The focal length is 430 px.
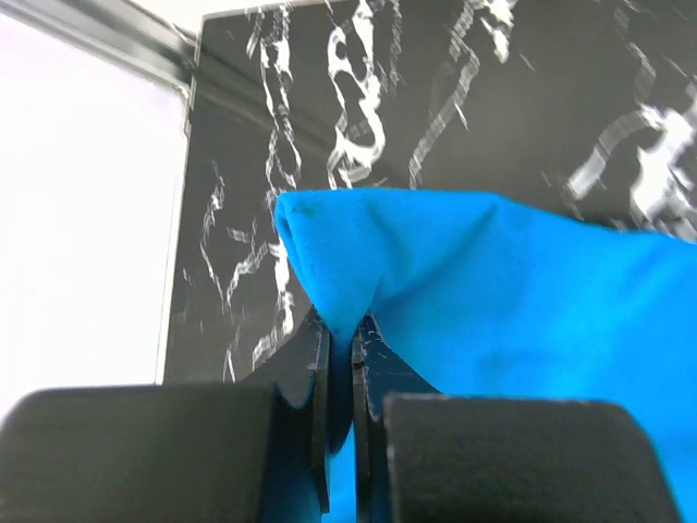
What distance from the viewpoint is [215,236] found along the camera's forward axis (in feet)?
0.846

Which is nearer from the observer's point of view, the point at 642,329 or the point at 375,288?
the point at 375,288

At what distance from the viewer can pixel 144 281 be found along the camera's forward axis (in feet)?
0.938

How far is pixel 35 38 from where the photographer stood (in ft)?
0.722

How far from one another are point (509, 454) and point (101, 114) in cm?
29.7

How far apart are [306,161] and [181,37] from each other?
0.442 feet

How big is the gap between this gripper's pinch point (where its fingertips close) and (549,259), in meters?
0.085

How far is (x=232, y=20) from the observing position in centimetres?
25.4

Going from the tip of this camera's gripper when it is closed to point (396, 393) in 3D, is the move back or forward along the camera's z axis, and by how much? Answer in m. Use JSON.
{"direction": "back", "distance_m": 0.072}

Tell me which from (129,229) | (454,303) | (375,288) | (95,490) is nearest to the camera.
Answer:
(95,490)

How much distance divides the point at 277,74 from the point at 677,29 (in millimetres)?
184

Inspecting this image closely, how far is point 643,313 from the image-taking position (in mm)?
157

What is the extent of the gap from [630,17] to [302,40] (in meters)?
0.154

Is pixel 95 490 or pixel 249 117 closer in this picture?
pixel 95 490

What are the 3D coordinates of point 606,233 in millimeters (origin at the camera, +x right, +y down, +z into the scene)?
(100, -12, 164)

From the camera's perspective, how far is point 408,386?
0.082 meters

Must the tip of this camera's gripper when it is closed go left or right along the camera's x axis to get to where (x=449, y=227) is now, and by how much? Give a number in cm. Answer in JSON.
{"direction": "right", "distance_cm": 3.8}

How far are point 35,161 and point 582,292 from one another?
0.279 metres

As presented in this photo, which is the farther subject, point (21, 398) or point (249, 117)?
point (249, 117)

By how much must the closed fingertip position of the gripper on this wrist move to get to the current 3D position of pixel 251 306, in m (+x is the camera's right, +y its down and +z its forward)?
(-0.055, 0.004, 0.096)

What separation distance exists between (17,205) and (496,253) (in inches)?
9.60

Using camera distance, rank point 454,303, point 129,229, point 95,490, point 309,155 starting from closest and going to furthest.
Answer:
point 95,490 → point 454,303 → point 309,155 → point 129,229

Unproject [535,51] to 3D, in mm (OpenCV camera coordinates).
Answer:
(79, -92, 180)

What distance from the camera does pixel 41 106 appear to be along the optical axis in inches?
9.01

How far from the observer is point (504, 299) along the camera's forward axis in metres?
0.164

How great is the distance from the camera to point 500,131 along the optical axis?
186mm

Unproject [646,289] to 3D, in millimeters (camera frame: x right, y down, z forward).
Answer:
(111, 9, 157)
